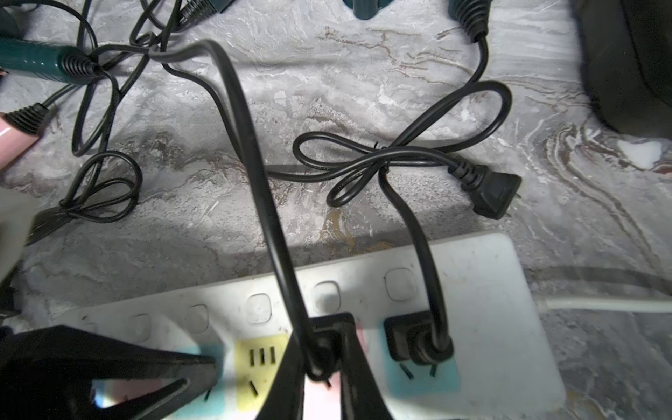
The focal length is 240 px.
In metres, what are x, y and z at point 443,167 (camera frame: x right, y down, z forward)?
(0.084, -0.025, 0.166)

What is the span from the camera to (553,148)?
15.7 centimetres

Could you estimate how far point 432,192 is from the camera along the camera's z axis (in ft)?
0.540

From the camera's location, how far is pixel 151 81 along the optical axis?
0.246 m

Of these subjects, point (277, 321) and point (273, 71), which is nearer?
point (277, 321)

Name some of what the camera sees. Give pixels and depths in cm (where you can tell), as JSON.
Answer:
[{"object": "black plug", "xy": [331, 326]}, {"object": "strip", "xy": [490, 315], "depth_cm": 11.7}]

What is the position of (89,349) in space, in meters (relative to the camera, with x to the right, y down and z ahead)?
(-0.093, 0.053, 0.092)

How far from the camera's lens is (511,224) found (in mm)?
151

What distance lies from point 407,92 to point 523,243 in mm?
127

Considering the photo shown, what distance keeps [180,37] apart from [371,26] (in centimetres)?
20.3

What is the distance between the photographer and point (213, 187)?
0.201 m

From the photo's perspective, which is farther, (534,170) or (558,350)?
(534,170)

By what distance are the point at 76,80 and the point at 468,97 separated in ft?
1.210

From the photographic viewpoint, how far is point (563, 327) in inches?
5.28

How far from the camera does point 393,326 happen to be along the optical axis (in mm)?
119

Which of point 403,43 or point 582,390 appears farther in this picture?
point 403,43

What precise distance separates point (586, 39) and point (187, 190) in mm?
316

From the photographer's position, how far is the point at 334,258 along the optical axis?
16.8 centimetres
